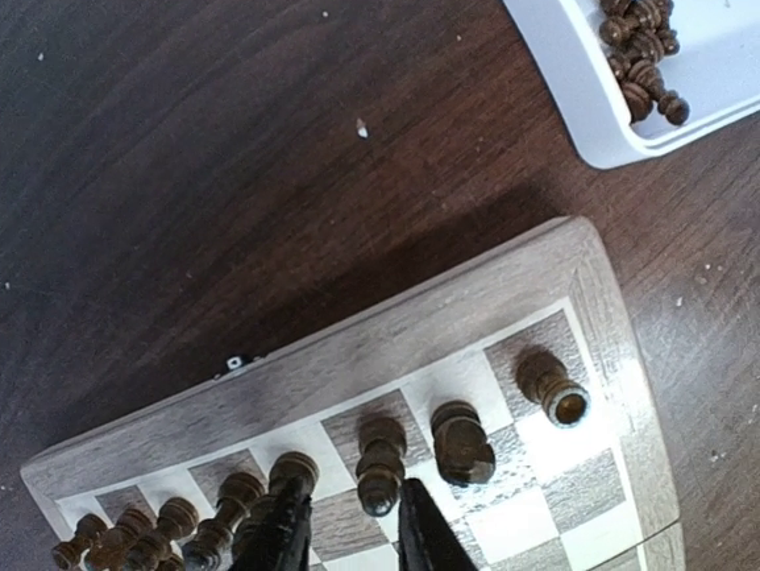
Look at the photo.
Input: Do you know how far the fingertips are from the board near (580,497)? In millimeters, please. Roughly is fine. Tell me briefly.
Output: Distance from the fingertips to the board near (580,497): 106 millimetres.
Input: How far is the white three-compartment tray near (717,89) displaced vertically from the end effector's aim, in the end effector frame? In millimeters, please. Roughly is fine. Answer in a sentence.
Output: From the hand camera's perspective, the white three-compartment tray near (717,89) is offset from the gripper centerline by 101 millimetres up.
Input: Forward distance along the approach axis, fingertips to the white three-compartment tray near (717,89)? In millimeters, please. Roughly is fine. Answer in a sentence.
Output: The remaining forward travel before the fingers are even with the white three-compartment tray near (717,89) is 99 millimetres.
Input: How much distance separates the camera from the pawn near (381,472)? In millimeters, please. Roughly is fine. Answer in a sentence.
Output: The pawn near (381,472) appears at a camera distance of 115 millimetres.
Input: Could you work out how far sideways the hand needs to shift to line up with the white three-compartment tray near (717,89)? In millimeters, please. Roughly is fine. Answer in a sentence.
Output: In the left-right direction, the white three-compartment tray near (717,89) is displaced from the claw by 161 millimetres right.
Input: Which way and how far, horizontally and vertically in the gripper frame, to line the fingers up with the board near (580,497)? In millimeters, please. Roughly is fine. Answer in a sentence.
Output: In the gripper's frame, pointing the fingers straight at the board near (580,497) calls for a shift of 87 millimetres right and 52 millimetres down.
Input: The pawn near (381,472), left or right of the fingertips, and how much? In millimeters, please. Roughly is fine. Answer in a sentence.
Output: I need to move sideways to line up with the pawn near (381,472), and the move is 7 millimetres right.
